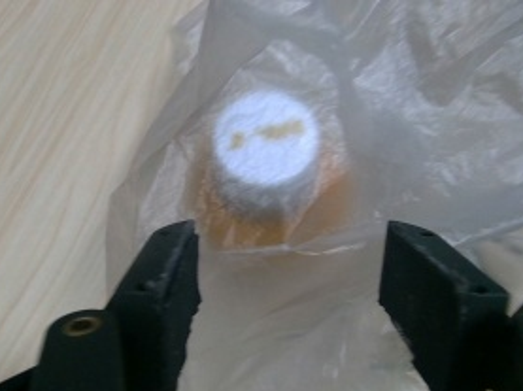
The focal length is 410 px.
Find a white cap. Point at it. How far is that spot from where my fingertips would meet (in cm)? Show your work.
Where the fingertips would meet: pixel (289, 254), depth ≈ 11.4 cm
White cap: pixel (267, 138), depth ≈ 11.4 cm
Ahead = object depth - fingertip depth = 11.4 - 11.4 = 0.0 cm
Right of the fingertips ≈ -0.6 cm
Down from the fingertips ≈ -3.2 cm
Total distance = sqrt(ahead^2 + right^2 + down^2) = sqrt(0.0^2 + (-0.6)^2 + (-3.2)^2) = 3.3 cm
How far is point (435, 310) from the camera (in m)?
0.080
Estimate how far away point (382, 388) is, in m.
0.243
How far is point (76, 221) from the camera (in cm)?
28.3
